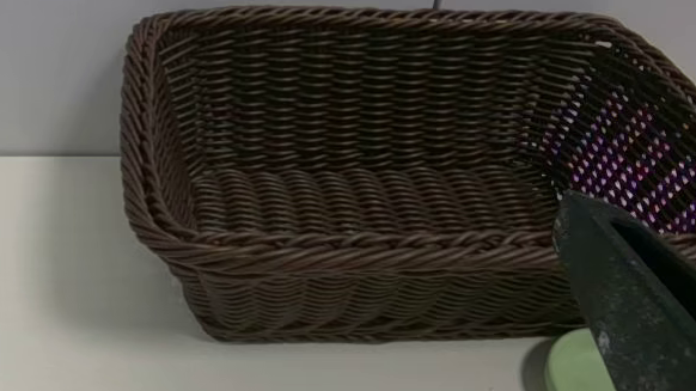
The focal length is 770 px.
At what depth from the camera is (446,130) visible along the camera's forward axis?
0.509 meters

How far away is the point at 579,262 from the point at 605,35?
394mm

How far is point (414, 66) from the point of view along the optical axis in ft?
1.571

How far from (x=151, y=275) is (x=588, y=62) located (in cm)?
28.9

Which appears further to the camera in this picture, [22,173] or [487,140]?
[487,140]

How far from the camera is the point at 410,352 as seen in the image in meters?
0.408

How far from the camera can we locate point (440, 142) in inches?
20.16

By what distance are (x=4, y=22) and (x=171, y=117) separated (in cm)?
11.3

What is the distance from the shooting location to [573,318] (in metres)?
0.415

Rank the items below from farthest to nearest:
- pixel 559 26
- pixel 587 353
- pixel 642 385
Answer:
1. pixel 559 26
2. pixel 587 353
3. pixel 642 385

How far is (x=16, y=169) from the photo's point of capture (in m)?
0.474

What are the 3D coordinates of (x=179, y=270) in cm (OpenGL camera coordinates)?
(-7.5, -3.4, -33.7)

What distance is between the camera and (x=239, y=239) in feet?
1.011

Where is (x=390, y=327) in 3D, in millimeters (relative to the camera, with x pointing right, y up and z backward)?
(20, -67, -396)

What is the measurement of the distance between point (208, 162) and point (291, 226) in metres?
0.073

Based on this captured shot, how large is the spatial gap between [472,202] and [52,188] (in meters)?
0.263

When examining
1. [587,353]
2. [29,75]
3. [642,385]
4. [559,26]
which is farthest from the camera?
[559,26]

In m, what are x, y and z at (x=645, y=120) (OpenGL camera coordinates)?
(0.159, 0.040, -0.460)

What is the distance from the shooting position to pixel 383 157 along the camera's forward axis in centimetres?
50.8

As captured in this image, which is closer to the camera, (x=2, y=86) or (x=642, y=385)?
(x=642, y=385)

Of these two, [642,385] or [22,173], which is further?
[22,173]

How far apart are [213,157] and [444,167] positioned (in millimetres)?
149

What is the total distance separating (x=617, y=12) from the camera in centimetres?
50.3
